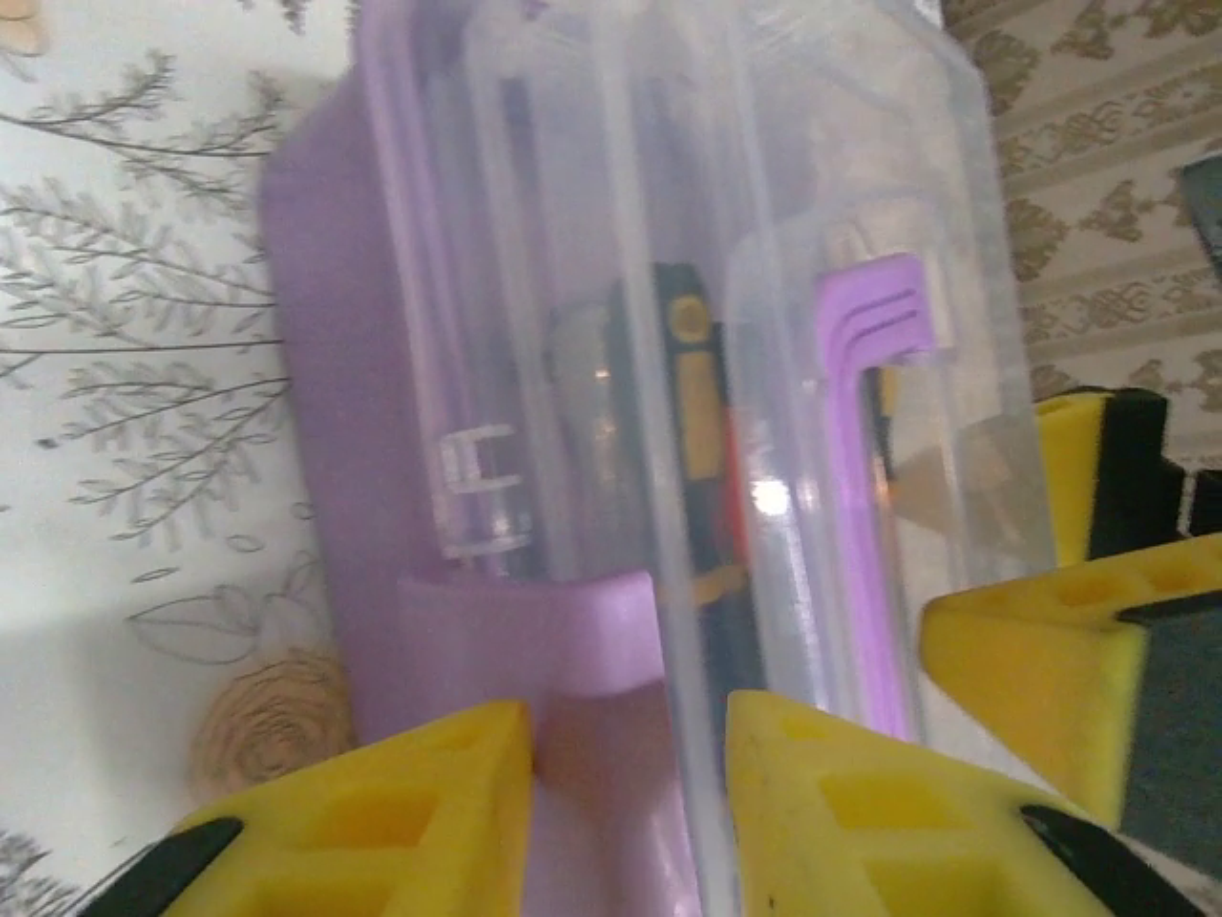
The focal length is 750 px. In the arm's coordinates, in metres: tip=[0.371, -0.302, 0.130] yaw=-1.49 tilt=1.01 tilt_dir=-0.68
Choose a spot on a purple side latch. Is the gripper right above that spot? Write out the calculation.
Purple side latch: pixel (554, 631)
Going straight down, the gripper lands at: (625, 731)
Gap right in the image: about -0.006 m
Gap up in the image: about 0.013 m
Image right, in the arm's axes = (cos(yaw), sin(yaw)) = (cos(-1.49), sin(-1.49)) = (0.081, -0.997)
Image up, in the arm's axes = (-sin(yaw), cos(yaw)) = (0.997, 0.081)
Move = gap right * image right + gap up * image up = -0.006 * (0.081, -0.997) + 0.013 * (0.997, 0.081) = (0.012, 0.007) m
New position = tip + move = (0.371, -0.302) + (0.012, 0.007) = (0.383, -0.295) m
Distance to move = sqrt(0.012^2 + 0.007^2) = 0.014 m
Lined up (within 0.02 m)? 0.014 < 0.02, so yes
